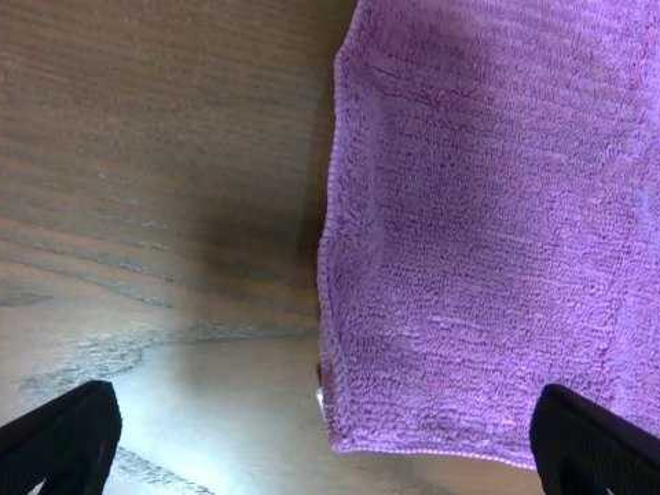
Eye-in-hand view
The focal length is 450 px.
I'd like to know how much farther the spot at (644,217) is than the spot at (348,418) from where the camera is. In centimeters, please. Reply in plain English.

Roughly 3.2 centimetres.

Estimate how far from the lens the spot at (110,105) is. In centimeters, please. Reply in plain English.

Estimated at 16.2 centimetres.

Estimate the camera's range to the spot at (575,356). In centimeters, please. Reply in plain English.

Looks like 18.8 centimetres.

